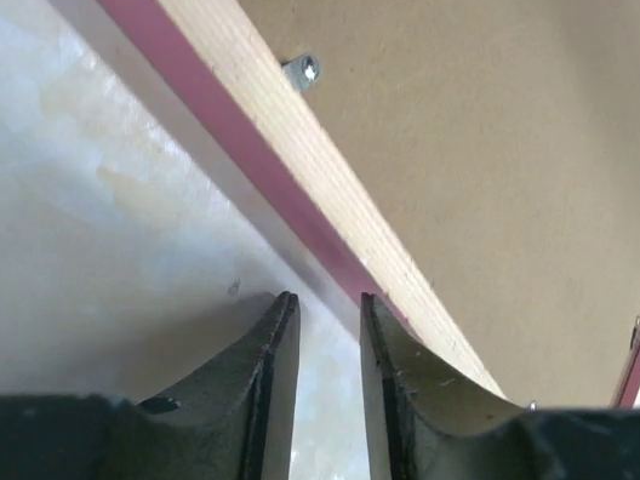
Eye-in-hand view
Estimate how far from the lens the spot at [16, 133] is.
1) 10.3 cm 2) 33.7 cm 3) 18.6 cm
1)
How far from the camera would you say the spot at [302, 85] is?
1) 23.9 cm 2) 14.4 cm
2)
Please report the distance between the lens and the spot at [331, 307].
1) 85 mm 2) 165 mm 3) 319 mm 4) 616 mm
2)
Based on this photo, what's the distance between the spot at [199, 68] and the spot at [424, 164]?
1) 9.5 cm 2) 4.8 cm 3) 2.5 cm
1)
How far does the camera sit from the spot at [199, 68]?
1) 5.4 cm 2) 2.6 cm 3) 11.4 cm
3)
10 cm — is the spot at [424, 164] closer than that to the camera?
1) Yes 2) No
2)
